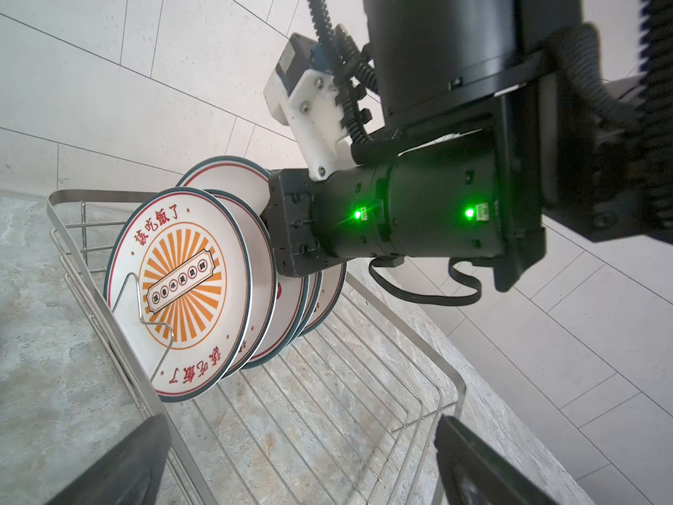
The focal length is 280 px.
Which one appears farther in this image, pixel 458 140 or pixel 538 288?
pixel 538 288

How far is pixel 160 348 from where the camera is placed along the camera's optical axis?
0.798ft

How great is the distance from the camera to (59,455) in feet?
0.61

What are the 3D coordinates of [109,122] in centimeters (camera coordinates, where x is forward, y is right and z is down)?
(39.0, -33.9, -18.1)

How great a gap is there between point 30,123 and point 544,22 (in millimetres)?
541

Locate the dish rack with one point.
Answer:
(107, 197)

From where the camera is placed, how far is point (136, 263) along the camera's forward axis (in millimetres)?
265

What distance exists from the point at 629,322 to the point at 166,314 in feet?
2.56

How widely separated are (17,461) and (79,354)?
0.300ft

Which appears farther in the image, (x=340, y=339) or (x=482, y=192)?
(x=340, y=339)

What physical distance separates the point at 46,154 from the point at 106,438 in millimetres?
392

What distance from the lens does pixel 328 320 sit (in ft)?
1.66

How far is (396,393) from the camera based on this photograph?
1.497 ft

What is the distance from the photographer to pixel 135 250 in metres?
0.27

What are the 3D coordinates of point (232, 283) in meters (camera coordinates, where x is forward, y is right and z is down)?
(0.231, -0.091, 0.026)

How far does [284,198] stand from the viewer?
0.18m

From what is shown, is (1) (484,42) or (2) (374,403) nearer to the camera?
(1) (484,42)

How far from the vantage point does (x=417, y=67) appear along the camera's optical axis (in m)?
0.12
